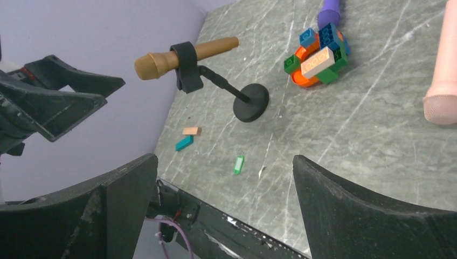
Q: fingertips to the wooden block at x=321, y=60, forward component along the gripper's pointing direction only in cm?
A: 31.5 centimetres.
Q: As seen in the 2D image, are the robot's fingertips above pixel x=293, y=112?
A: No.
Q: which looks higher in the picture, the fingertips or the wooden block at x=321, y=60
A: The wooden block at x=321, y=60.
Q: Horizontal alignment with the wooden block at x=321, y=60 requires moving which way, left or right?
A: Right.
